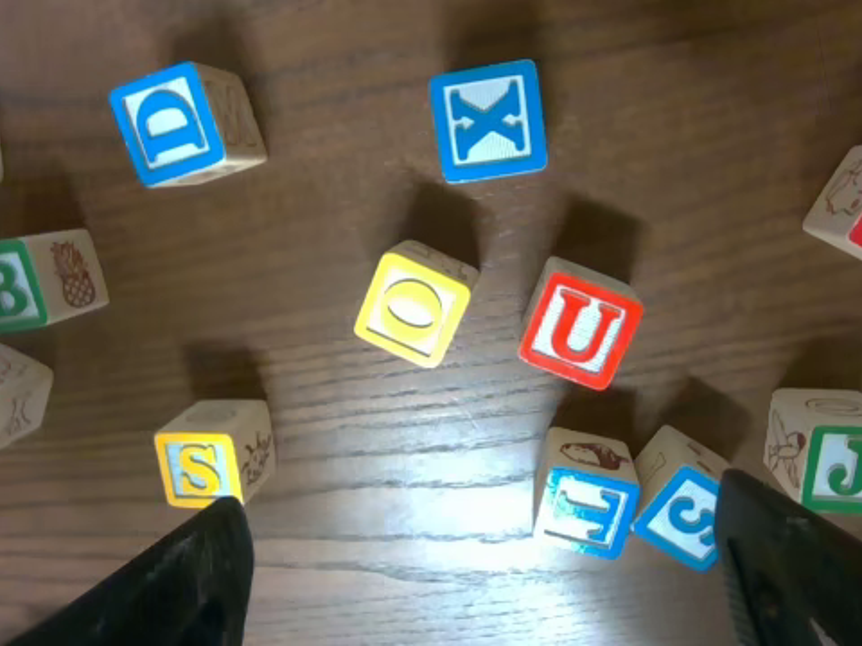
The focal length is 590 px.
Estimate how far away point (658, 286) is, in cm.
20.1
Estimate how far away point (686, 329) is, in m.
0.204
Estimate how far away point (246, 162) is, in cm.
19.1
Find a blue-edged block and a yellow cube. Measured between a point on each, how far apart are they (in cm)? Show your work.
Blue-edged block: pixel (672, 526), depth ≈ 19.0 cm
Yellow cube: pixel (417, 298), depth ≈ 18.0 cm
Gap in the image plane ≈ 11.1 cm
Depth gap = 19.0 - 18.0 = 1.0 cm
Total distance = sqrt(gap in the image plane^2 + depth gap^2) = sqrt(11.1^2 + 1.0^2) = 11.1 cm
